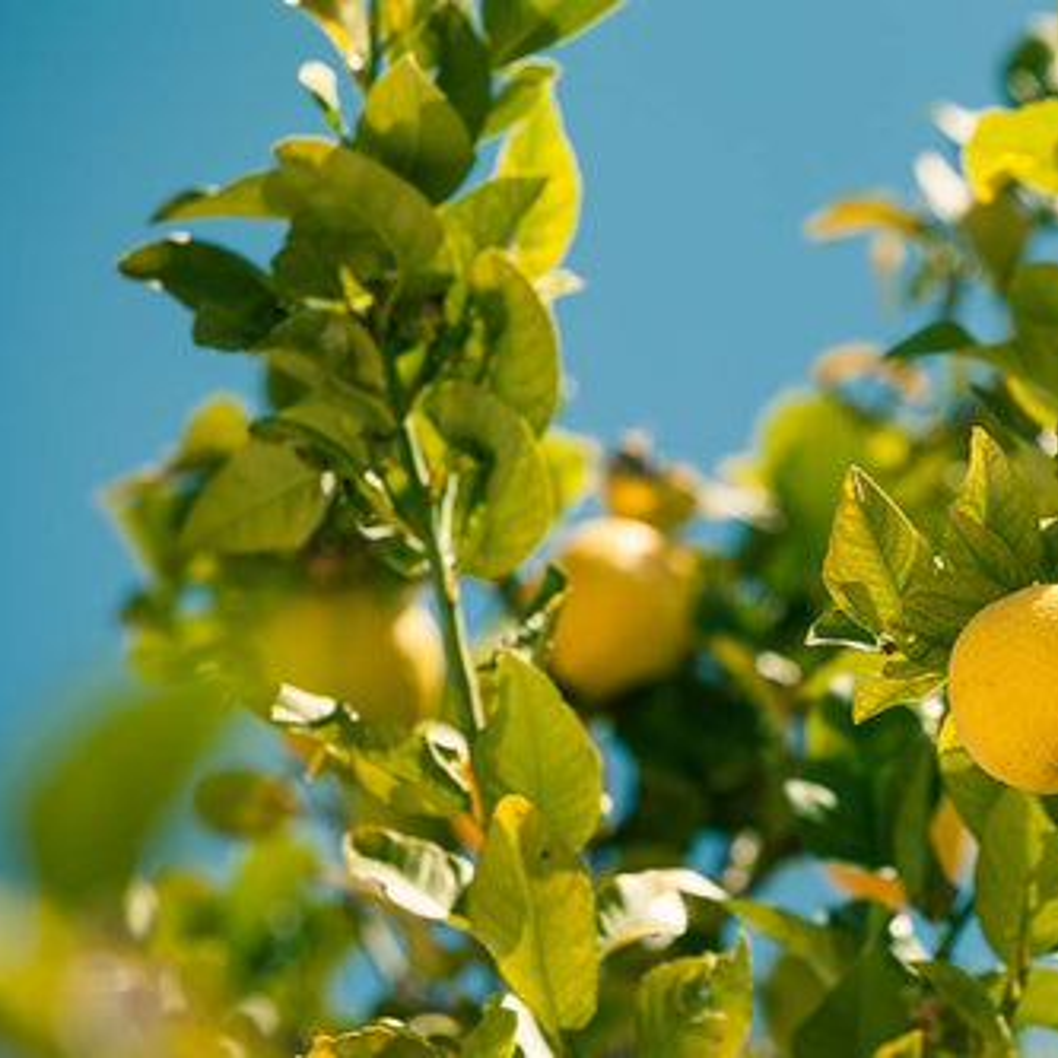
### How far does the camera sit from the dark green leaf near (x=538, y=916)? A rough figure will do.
35 inches.

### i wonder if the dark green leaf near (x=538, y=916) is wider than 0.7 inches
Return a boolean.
True

